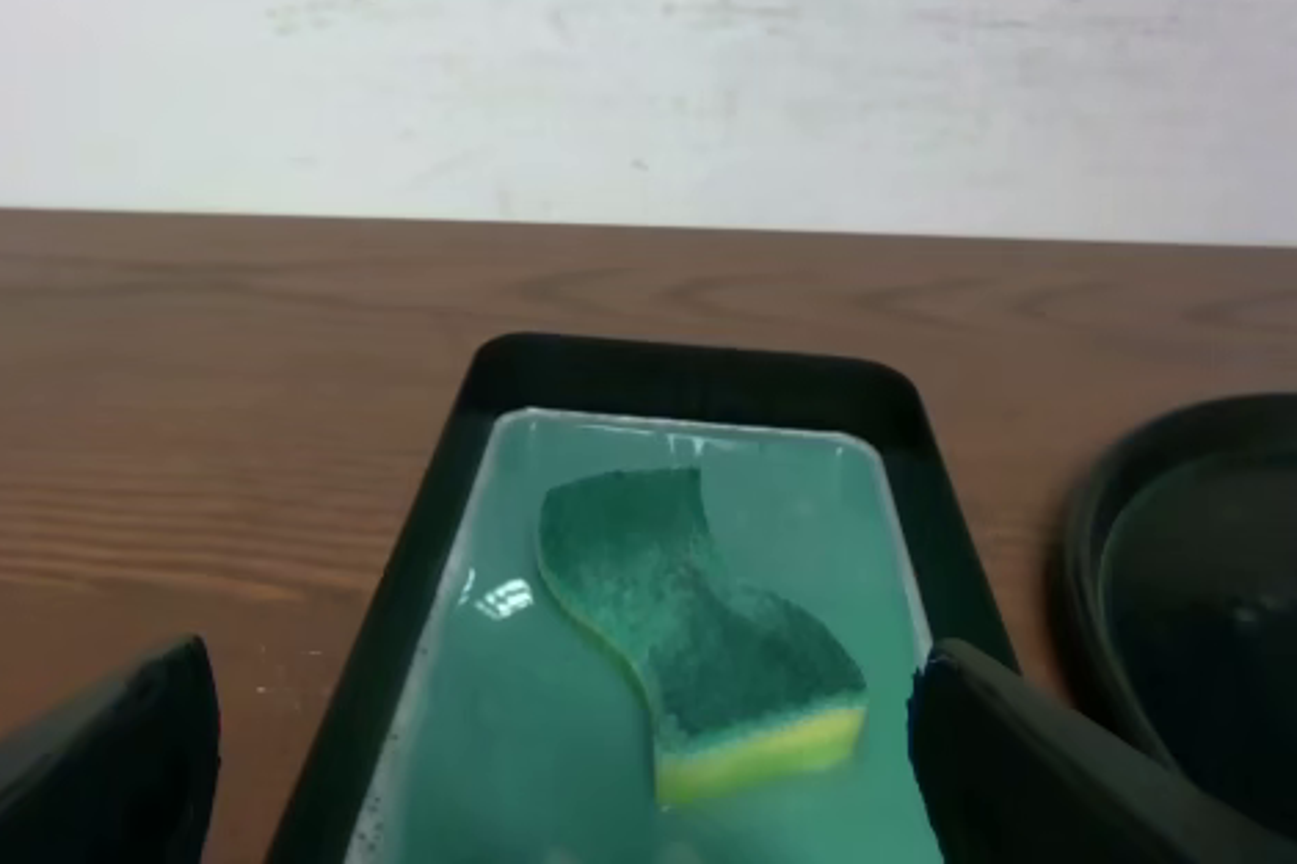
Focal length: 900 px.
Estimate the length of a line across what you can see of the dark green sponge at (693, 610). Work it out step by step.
Real span ≈ 11.5 cm
Edge pixels: (621, 472), (779, 773)
Apparent span = √((779 − 621)² + (773 − 472)²) = 340 px
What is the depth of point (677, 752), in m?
0.24
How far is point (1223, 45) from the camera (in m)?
0.54
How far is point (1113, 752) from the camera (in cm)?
6.8
